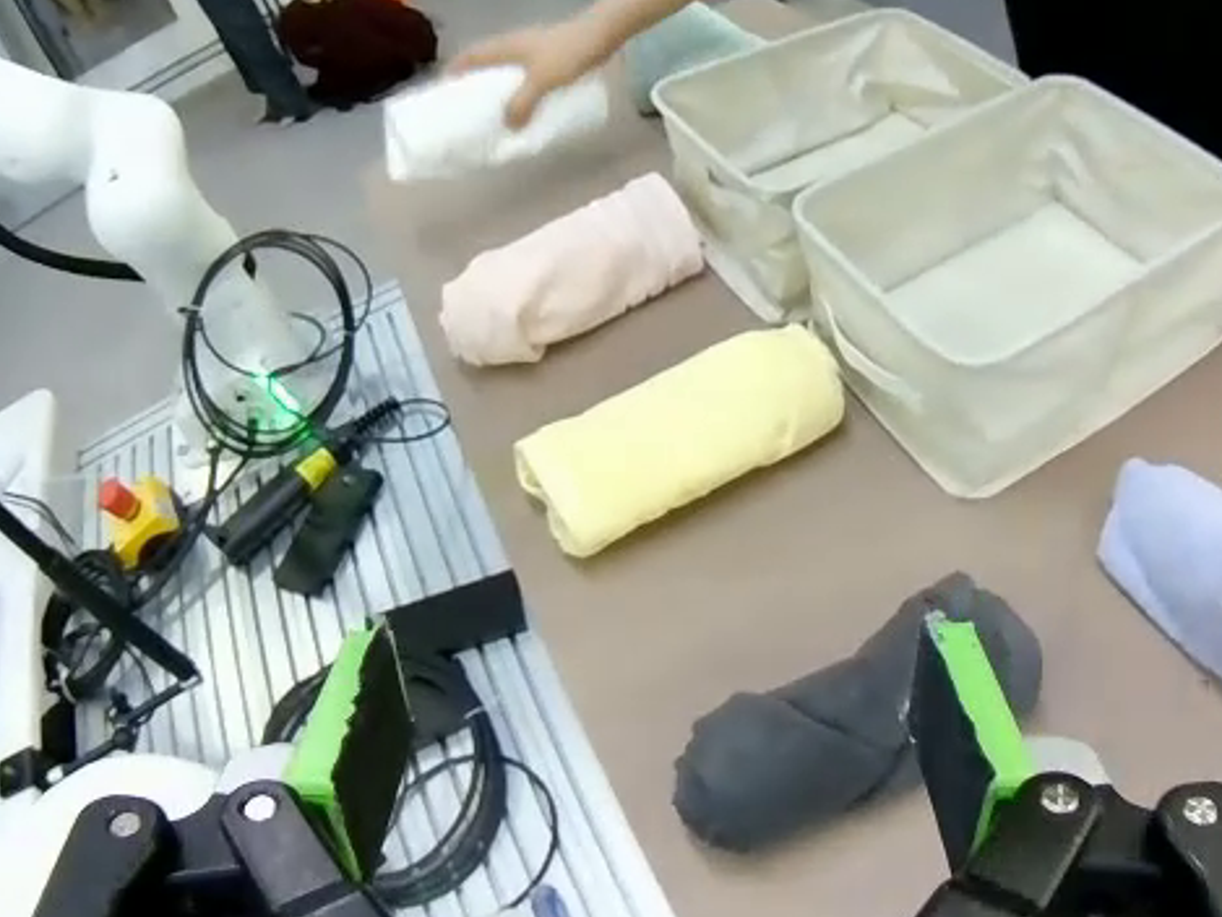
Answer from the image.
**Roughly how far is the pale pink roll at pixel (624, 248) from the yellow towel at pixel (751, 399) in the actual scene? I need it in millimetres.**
Around 216 millimetres.

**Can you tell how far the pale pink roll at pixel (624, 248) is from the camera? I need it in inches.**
Around 31.1 inches.

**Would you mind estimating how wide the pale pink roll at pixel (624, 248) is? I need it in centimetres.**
Around 9.5 centimetres.

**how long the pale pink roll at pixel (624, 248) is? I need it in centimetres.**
Around 22.9 centimetres.

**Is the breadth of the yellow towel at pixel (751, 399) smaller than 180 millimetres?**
Yes.

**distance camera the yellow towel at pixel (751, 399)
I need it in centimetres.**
Around 63.7 centimetres.

